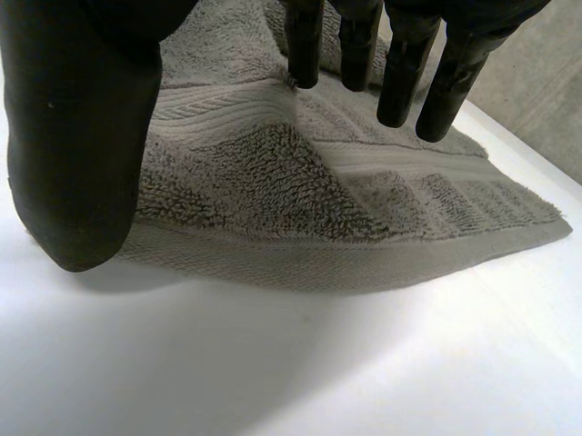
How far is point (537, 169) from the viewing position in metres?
0.556

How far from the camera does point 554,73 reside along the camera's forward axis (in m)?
0.599

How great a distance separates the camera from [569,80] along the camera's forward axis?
1.917ft

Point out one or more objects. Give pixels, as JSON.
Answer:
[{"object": "towel", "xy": [300, 191]}]

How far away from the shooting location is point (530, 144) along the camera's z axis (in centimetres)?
63.1

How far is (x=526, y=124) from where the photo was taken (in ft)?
2.082

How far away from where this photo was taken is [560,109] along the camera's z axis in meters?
0.596

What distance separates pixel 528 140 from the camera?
0.633 metres

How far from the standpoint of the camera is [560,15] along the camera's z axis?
1.925 ft
